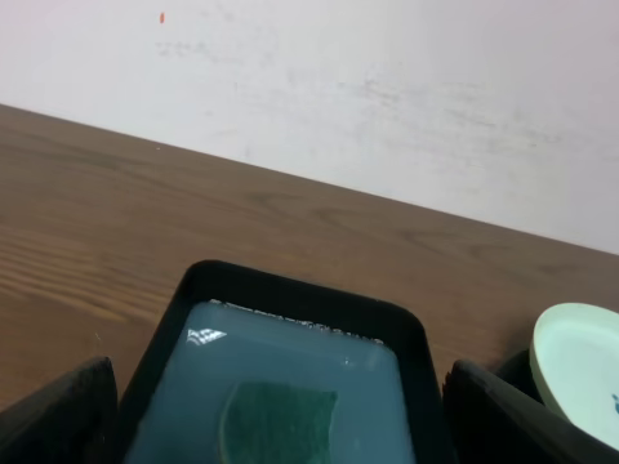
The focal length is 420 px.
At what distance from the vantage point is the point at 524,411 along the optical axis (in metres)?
0.072

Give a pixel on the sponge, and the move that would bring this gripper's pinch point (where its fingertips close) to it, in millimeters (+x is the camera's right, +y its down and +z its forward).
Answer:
(277,419), offset (-13, 86, 170)

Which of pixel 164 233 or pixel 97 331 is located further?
pixel 164 233

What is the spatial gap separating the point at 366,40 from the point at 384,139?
0.427 ft

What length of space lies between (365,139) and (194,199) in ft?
0.820

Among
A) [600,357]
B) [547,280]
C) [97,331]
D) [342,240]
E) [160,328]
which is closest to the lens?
[160,328]

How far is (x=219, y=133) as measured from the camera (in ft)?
1.871

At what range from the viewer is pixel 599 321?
0.409m

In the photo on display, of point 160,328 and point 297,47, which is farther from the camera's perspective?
point 297,47

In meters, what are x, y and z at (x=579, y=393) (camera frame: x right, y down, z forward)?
(0.215, 0.130, 0.346)

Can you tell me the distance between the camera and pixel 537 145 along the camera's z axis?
23.27 inches

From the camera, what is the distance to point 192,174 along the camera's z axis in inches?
20.68

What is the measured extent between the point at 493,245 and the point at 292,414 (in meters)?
0.420

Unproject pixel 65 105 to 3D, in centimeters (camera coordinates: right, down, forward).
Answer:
(-33.3, -17.3, 54.6)

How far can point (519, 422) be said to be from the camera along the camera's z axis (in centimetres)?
7.1

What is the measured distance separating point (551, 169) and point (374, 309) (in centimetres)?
42.9

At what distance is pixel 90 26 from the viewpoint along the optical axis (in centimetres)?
50.0

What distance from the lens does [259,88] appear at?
54.0 cm
